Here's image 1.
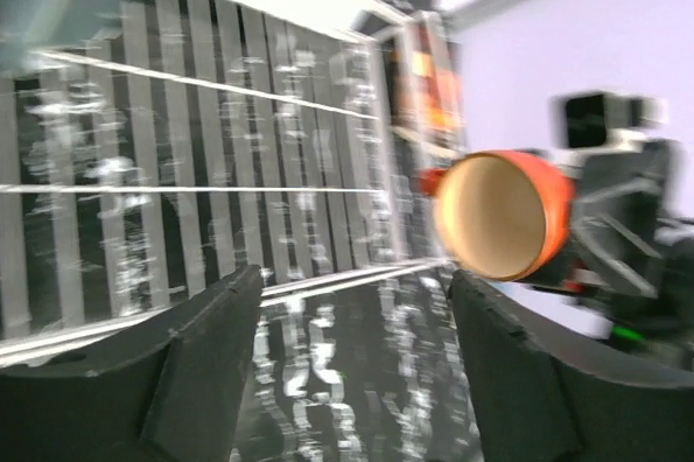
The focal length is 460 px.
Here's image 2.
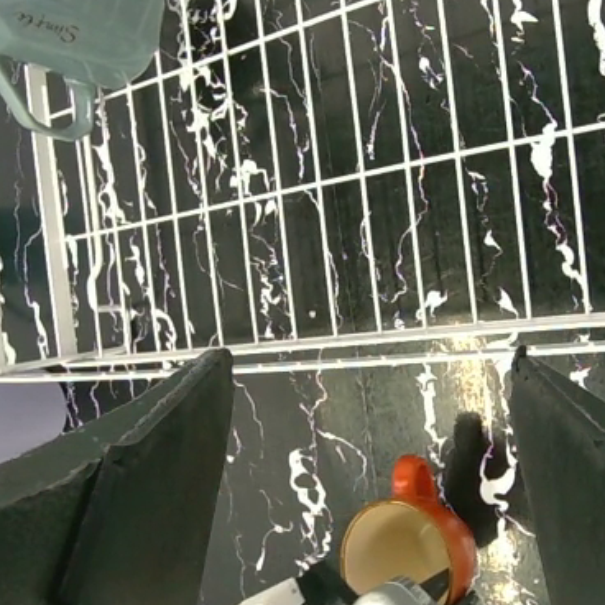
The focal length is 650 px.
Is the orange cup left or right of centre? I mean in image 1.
right
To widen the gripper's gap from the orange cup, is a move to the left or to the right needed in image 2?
left
